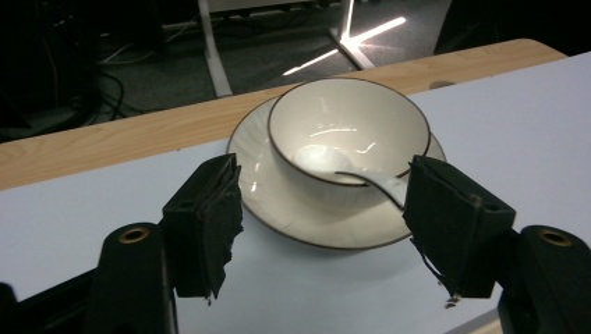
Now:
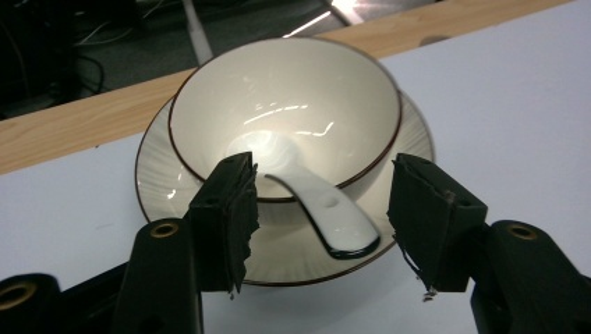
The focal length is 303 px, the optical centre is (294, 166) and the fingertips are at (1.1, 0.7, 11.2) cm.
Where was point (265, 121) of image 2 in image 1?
[321, 138]
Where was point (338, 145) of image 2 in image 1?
[376, 161]
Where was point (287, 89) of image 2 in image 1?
[343, 115]
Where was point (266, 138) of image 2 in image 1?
[322, 150]
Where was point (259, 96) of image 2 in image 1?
[322, 118]
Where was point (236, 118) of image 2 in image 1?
[303, 133]
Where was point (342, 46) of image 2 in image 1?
[383, 87]
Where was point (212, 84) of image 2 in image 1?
[290, 106]
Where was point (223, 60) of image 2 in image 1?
[300, 91]
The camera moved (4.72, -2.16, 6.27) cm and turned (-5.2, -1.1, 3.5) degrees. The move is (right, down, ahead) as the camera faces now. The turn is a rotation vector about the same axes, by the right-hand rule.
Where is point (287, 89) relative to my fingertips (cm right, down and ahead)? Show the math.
Same point in image 1: (343, 115)
Lens distortion: small
With the camera's turn undone = (343, 115) rotated by (5.2, 1.1, -3.5) degrees = (346, 83)
Shift in x = 346 - 287 = 59 px
Pixels from centre = 346 - 294 = 52 px
Depth = (focal length * move right - pixels from centre * move ahead) / shift = (303 * 4.72 - 52 * 6.27) / 59 = (1430.16 - 326.04) / 59 = 1104.12 / 59 = 18.7 cm
Right of the camera = (x - centre x) * depth / focal length = (287 - 294) * 18.7 / 303 = -0.4 cm
Down from the camera = (y - centre y) * depth / focal length = (89 - 166) * 18.7 / 303 = -4.8 cm
Offset = (right, down, depth) - fingertips = (-0.4, -4.8, 18.7) - (1.1, 0.7, 11.2) = (-1.5, -5.5, 7.5) cm
If I closed now, would that point be between the fingertips? no
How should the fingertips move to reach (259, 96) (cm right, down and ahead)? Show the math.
Same point in image 1: (322, 118)
Lens distortion: small
With the camera's turn undone = (322, 118) rotated by (5.2, 1.1, -3.5) degrees = (325, 87)
Shift in x = 325 - 259 = 66 px
Pixels from centre = 325 - 294 = 31 px
Depth = (focal length * move right - pixels from centre * move ahead) / shift = (303 * 4.72 - 31 * 6.27) / 66 = (1430.16 - 194.37) / 66 = 1235.79 / 66 = 18.7 cm
Right of the camera = (x - centre x) * depth / focal length = (259 - 294) * 18.7 / 303 = -2.2 cm
Down from the camera = (y - centre y) * depth / focal length = (96 - 166) * 18.7 / 303 = -4.3 cm
Offset = (right, down, depth) - fingertips = (-2.2, -4.3, 18.7) - (1.1, 0.7, 11.2) = (-3.3, -5.0, 7.5) cm
If I closed now, would that point be between the fingertips? no
